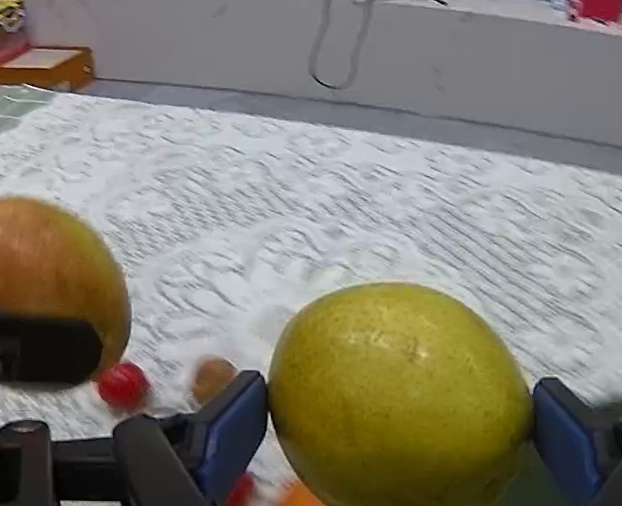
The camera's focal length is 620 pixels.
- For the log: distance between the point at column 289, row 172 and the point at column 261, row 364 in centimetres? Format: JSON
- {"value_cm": 24.0}
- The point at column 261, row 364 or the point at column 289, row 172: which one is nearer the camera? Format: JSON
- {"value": "point at column 261, row 364"}
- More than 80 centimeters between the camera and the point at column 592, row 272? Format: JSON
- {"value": false}
